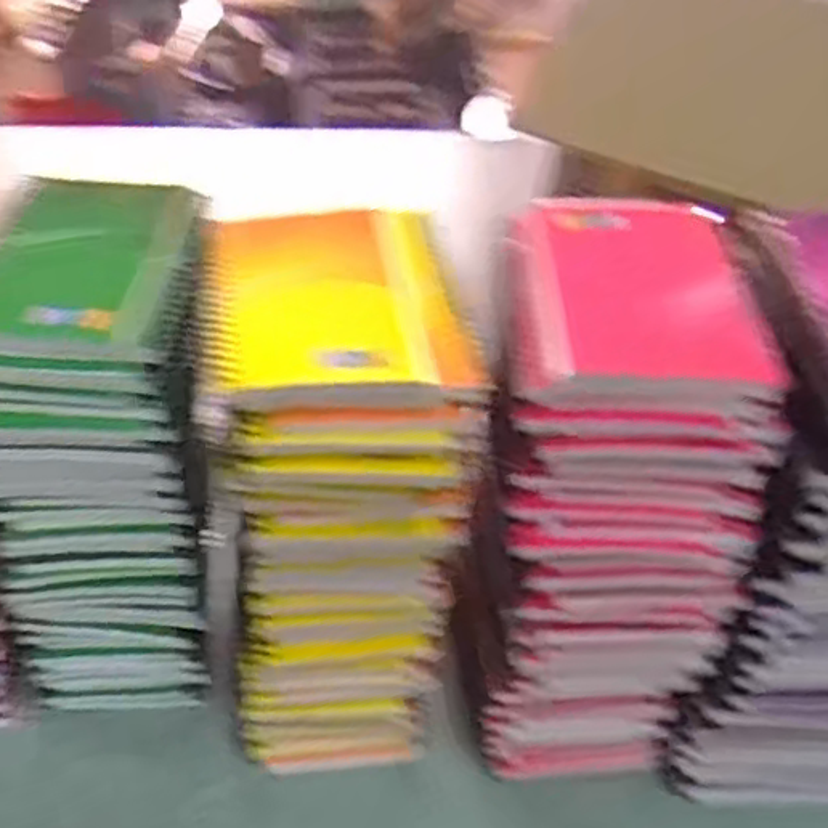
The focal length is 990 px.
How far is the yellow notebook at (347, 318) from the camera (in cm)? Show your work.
Opposite edges: (209, 342), (479, 342)
Physical size ≈ 11.3 cm
Size in pixels = 479 − 209 = 270 px
Depth = focal length × physical size / size in pixels = 990 × 11.3 / 270 = 41.4 cm
